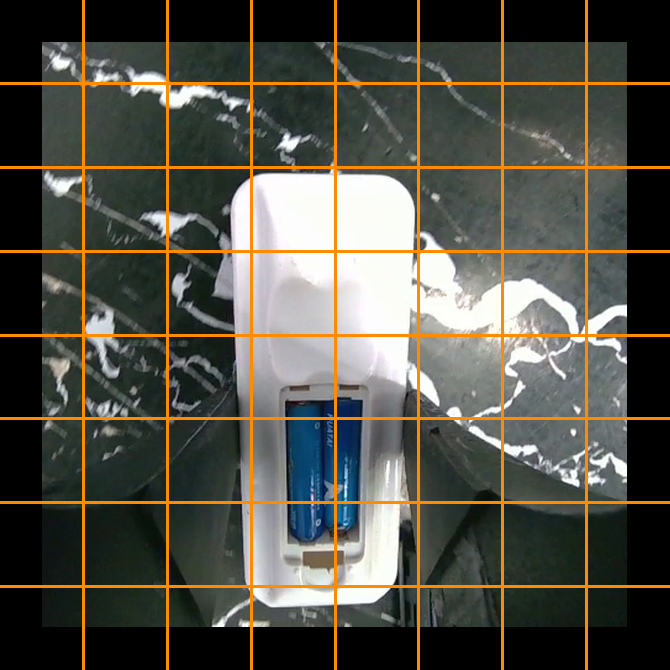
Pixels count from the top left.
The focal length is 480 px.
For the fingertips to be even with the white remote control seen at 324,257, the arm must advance 0.015 m.
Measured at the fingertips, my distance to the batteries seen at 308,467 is 0.022 m.
